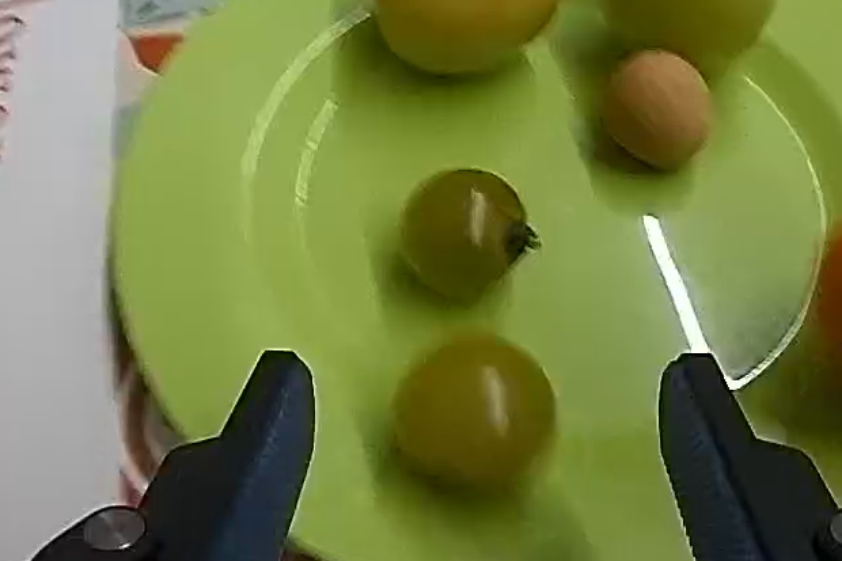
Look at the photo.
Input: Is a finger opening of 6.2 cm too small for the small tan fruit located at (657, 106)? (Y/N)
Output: N
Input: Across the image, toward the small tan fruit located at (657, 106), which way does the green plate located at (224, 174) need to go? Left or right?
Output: Right
